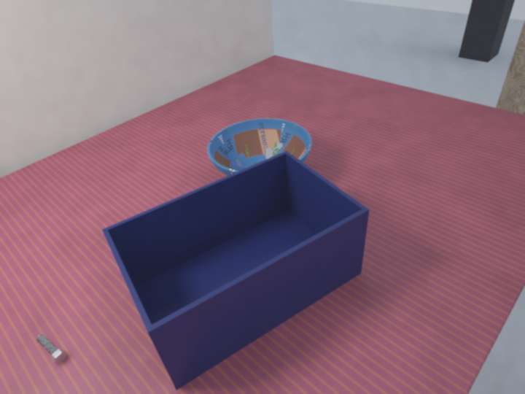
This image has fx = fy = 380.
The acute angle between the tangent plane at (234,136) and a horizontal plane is 63 deg.
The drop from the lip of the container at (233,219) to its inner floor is 94 mm.
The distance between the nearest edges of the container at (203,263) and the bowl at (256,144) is 14 mm.
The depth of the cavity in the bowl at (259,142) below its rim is 58 mm.
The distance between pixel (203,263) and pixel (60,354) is 174 mm.
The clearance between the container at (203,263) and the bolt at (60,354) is 79 mm.
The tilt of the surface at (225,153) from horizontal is 55 deg.
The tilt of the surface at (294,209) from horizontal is 89 deg.
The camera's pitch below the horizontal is 39 deg.
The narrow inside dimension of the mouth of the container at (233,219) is 134 mm.
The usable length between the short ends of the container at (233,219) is 224 mm.
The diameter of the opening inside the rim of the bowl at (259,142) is 150 mm.
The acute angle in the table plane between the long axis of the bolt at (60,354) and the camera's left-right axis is 36 deg.
